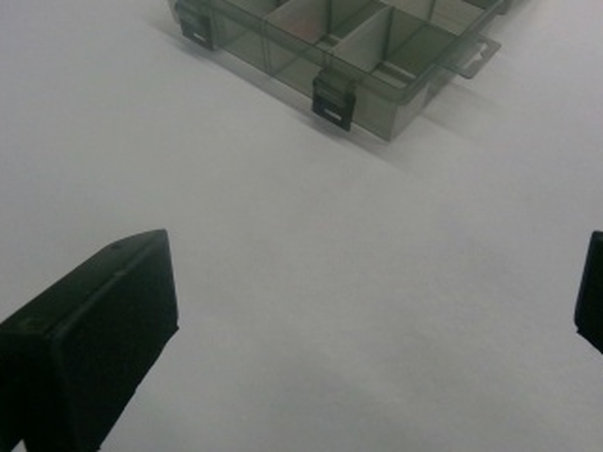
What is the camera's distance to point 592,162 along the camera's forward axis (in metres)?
0.232

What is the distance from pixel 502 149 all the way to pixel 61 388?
248 mm

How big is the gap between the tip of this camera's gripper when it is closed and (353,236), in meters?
0.100

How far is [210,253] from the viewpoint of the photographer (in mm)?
208

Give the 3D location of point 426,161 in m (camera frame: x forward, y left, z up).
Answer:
(0.236, -0.074, 0.038)

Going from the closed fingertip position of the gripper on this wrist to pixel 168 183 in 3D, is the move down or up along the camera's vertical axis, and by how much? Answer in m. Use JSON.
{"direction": "up", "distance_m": 0.030}

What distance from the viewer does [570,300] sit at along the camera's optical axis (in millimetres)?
189

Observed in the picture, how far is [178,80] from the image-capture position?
27.7 cm

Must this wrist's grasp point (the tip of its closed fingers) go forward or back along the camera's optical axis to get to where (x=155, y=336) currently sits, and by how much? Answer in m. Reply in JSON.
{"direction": "back", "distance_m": 0.028}

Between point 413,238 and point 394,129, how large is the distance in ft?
0.216

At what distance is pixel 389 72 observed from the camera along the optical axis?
27.5 centimetres

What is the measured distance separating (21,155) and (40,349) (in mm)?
231

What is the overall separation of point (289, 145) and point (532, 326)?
16.1 cm

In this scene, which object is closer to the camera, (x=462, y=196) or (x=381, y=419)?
(x=381, y=419)

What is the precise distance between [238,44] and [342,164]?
11.1 centimetres

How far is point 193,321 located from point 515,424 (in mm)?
146

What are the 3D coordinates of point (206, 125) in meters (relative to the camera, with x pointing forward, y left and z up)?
(0.255, 0.057, 0.062)

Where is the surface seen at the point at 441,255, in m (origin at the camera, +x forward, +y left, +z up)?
(0.204, -0.072, -0.015)

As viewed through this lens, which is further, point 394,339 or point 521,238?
point 521,238

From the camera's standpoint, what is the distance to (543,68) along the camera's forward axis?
0.278 meters

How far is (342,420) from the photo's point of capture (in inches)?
6.54

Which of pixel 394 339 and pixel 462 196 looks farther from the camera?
pixel 462 196

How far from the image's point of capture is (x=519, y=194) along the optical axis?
22.2 cm

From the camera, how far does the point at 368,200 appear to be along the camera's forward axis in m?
0.223

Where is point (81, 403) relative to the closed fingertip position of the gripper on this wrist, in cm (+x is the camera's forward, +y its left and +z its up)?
(-4.7, 5.1, -2.0)
